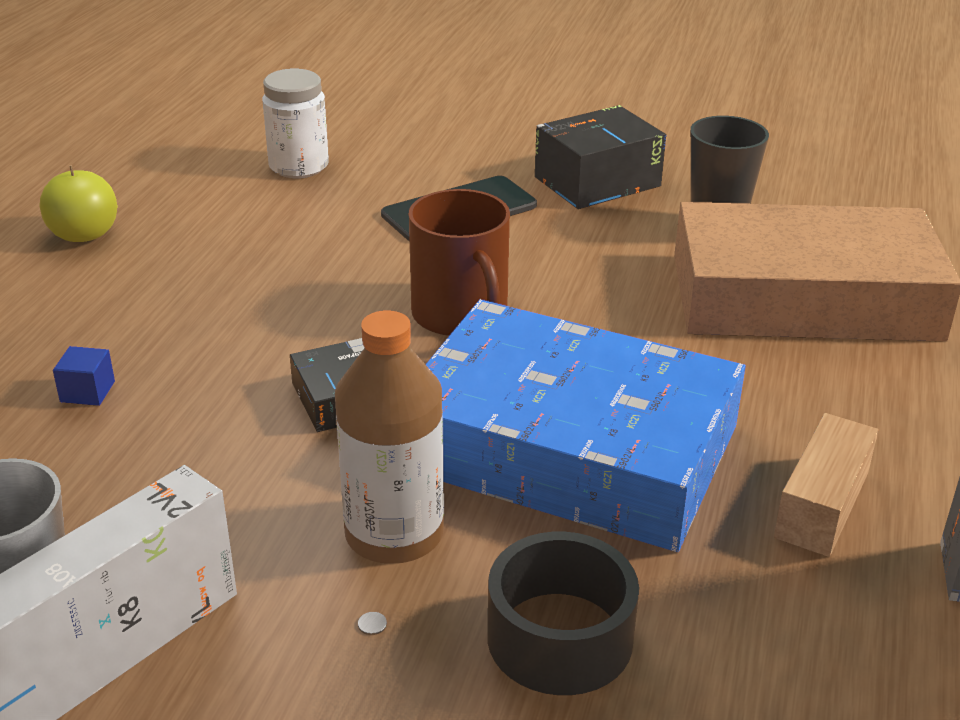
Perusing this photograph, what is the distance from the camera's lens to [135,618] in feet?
2.491

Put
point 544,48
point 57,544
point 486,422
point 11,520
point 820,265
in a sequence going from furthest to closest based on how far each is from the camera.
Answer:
1. point 544,48
2. point 820,265
3. point 486,422
4. point 11,520
5. point 57,544

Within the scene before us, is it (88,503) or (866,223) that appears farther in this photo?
(866,223)

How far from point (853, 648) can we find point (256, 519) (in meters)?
0.406

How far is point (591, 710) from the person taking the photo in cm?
75.1

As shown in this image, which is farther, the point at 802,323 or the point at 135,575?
the point at 802,323

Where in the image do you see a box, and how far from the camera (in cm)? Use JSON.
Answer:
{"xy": [599, 156], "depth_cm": 123.6}

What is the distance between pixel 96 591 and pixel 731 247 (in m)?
0.608

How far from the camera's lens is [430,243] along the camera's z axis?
1.029 m

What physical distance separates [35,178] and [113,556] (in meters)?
0.695

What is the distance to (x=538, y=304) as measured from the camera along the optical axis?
1115mm

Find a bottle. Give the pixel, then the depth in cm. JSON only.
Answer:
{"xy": [390, 446], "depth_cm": 79.2}

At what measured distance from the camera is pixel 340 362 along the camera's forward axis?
3.245 feet

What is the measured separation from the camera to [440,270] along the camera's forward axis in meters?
1.039

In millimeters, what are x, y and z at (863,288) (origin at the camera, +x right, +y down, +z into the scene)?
(316, -59, 1046)

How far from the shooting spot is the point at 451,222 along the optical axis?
43.35 inches

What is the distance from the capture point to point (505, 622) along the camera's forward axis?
74.9cm

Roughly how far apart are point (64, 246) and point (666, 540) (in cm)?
65.4

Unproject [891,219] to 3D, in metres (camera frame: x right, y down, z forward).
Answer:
(0.365, -0.125, 1.127)
